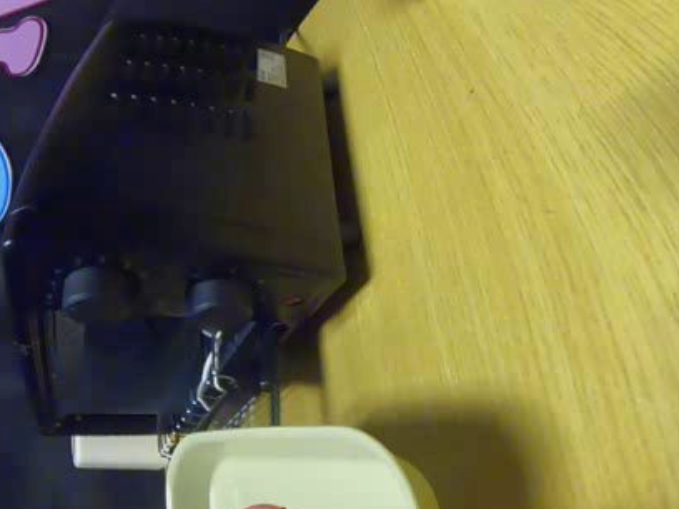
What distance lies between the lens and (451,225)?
257 millimetres

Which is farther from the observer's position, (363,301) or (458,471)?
(363,301)

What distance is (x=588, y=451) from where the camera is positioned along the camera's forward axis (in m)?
0.17

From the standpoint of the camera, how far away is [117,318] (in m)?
0.27

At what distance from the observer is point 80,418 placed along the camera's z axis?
1.513 feet

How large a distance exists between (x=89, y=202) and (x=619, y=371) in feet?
0.80

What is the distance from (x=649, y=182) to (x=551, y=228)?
47 mm

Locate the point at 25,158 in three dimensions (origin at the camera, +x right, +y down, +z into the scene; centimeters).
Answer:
(-50.5, -21.8, 77.5)

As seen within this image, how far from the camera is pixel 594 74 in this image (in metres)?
0.19

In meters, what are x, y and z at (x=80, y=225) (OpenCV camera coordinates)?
(-0.121, -0.024, 0.240)

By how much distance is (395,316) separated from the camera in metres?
0.29

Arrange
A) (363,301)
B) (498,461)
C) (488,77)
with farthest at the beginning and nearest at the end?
1. (363,301)
2. (488,77)
3. (498,461)

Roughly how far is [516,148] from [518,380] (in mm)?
113

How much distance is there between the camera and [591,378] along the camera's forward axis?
0.566ft

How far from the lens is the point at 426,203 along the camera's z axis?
0.909ft

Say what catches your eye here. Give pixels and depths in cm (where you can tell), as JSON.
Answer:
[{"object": "black toaster oven", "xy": [177, 237], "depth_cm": 25.8}, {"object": "cream square plate", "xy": [378, 486]}]

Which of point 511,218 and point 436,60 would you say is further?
point 436,60

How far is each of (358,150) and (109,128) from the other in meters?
0.16
